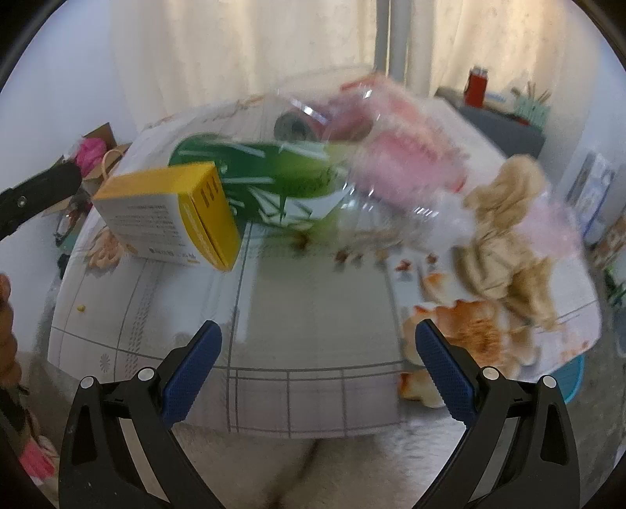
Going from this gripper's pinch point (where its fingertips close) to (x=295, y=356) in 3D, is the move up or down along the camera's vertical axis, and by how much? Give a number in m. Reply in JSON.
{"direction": "down", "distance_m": 0.027}

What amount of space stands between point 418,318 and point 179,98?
121.6cm

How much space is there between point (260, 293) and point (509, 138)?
3.794 ft

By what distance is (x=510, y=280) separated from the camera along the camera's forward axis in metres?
0.154

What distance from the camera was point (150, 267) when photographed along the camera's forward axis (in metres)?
0.193

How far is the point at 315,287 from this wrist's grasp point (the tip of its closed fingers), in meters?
0.053

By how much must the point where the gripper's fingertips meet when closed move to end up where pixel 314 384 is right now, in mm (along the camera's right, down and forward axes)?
(-5, 42, 6)

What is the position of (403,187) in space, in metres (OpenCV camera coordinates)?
(0.057, -0.049, 0.152)

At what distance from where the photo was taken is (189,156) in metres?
0.155

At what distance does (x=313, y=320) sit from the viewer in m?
0.163

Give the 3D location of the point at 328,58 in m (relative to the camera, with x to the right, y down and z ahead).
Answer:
(0.032, -0.815, 0.713)

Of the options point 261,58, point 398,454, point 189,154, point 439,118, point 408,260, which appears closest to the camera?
point 398,454

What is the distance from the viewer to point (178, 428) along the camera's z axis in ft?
0.365

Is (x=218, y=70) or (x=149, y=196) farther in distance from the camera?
(x=218, y=70)

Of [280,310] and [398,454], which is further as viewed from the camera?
[280,310]

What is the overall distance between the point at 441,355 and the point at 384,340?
0.071 m

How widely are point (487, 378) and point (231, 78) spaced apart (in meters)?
1.166

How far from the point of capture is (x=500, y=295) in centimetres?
16.0

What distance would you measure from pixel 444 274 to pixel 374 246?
66 mm

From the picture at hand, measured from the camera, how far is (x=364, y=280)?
0.596ft

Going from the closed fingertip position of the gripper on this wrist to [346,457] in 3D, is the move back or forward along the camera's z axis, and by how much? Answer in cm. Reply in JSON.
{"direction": "back", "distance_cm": 2.5}

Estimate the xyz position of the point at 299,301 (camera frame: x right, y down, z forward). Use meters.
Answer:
(-0.016, 0.031, 0.172)

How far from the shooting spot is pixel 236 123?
1.340 feet

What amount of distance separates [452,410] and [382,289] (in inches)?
4.57

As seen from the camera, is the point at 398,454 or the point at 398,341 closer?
the point at 398,454

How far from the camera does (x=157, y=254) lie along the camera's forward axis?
0.186 meters

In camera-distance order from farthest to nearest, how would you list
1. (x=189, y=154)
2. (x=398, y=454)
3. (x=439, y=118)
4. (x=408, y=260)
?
(x=439, y=118)
(x=408, y=260)
(x=189, y=154)
(x=398, y=454)
